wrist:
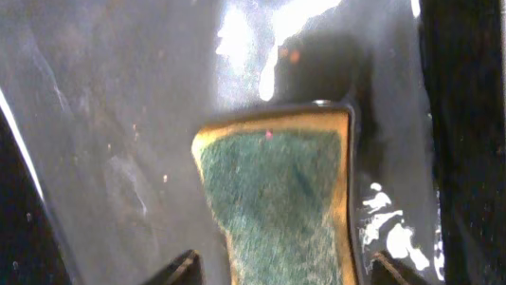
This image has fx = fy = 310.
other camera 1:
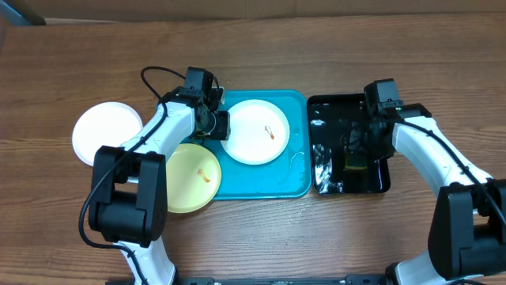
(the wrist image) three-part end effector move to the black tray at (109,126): 2.9 inches to the left; 1.1 inches up; 1.9 inches forward.
